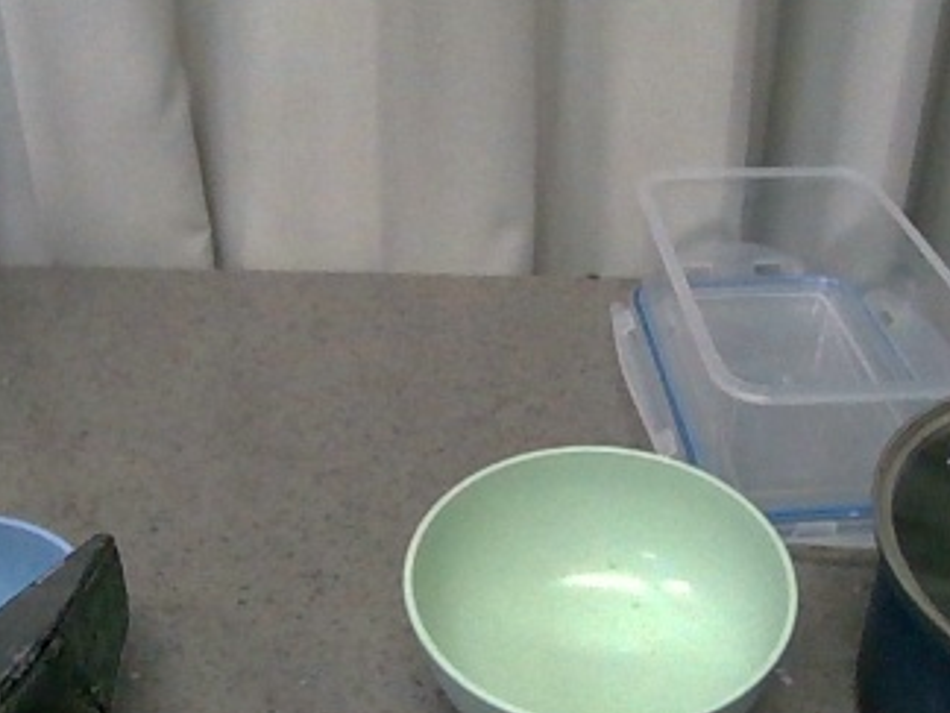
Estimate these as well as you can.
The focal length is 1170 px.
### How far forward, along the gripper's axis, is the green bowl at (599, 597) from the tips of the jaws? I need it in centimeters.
26.2 centimeters.

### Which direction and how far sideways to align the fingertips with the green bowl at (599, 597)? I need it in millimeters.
Probably 34 millimeters to the right.

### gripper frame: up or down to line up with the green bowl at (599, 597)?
Shift down.

